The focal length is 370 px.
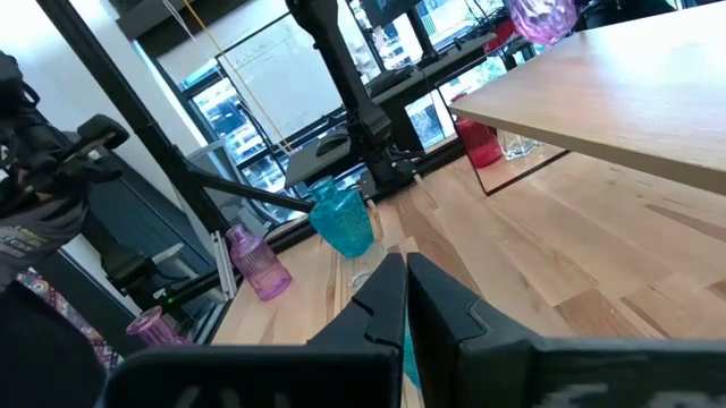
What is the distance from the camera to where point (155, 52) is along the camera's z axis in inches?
123.44

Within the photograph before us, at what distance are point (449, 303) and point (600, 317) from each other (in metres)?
0.270

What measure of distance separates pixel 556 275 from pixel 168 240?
136.02 inches

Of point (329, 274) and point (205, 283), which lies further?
point (205, 283)

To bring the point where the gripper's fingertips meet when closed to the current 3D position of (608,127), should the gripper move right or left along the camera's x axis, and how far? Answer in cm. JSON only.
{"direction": "right", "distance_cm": 12.9}

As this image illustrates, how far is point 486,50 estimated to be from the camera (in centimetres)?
112.0

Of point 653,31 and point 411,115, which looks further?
point 411,115

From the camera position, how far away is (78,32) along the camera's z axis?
611 millimetres

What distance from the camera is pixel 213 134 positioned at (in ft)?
11.170

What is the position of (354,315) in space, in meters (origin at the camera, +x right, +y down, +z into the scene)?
(-0.003, 0.020, 0.067)

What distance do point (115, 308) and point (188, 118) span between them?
2.394 metres

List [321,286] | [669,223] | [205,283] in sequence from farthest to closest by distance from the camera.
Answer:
1. [205,283]
2. [321,286]
3. [669,223]

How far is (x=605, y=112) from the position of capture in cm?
23.2

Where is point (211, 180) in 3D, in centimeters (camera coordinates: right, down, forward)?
(-32.0, -4.8, 74.0)

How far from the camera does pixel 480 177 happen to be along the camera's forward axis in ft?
1.933

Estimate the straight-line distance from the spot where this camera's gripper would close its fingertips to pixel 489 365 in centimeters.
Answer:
6.1

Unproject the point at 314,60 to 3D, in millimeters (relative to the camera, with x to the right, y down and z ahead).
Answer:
(-485, -1250, 3193)

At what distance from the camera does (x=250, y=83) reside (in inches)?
127.67

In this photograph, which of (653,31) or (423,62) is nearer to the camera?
(653,31)

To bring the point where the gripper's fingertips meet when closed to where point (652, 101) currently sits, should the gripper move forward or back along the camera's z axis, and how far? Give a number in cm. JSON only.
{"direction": "forward", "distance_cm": 10.4}

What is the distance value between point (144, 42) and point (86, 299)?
266.4 centimetres

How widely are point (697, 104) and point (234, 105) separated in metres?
3.534

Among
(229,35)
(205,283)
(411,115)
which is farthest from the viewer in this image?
(229,35)

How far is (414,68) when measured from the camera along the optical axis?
116.4 centimetres

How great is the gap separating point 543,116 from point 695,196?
0.186 m

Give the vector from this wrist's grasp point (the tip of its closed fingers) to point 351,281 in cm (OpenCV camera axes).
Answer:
(-3.8, 9.3, 42.0)

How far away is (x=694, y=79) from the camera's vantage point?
0.209m
